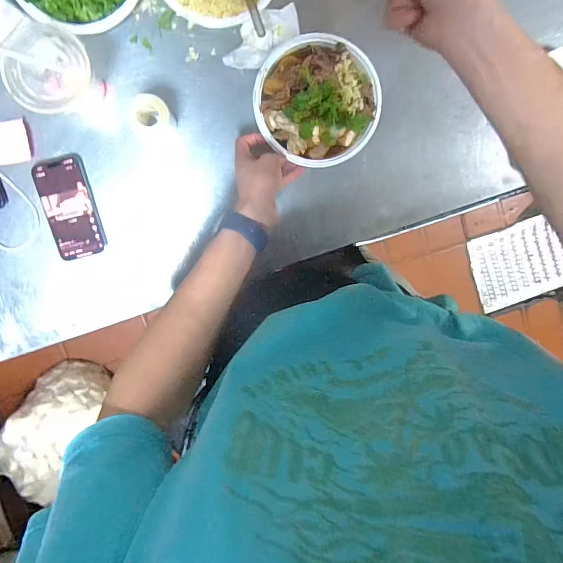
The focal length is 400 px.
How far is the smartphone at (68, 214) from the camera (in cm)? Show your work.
Edge pixels: (53, 158), (87, 257)
Real span parallel to the image plane: about 15.2 cm
Span in the image = sqrt((87 - 53)^2 + (257 - 158)^2) = 105 px
Depth = focal length * real span / span in the image = 400 * 15.2 / 105 = 57.9 cm
